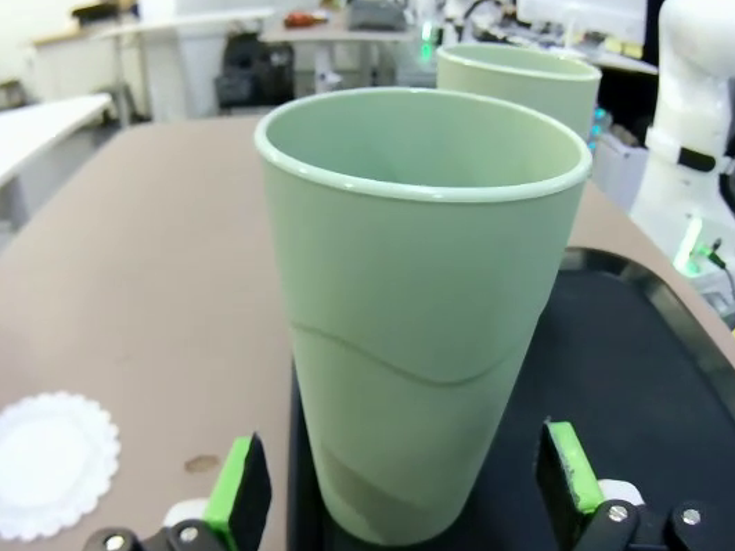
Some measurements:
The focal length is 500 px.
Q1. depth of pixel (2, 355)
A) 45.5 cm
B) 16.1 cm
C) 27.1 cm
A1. C)

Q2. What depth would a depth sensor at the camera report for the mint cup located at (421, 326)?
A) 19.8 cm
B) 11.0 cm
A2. B)

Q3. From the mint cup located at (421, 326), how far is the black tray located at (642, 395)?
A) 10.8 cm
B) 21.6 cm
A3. B)

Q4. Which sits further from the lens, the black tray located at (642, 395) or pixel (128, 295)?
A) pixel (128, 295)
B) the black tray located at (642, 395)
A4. A)

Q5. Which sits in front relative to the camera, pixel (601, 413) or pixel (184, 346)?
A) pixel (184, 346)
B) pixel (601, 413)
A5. B)

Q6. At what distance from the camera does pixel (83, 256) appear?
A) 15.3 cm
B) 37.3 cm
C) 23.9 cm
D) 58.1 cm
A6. B)

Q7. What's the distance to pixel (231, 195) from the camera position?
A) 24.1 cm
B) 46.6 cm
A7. B)

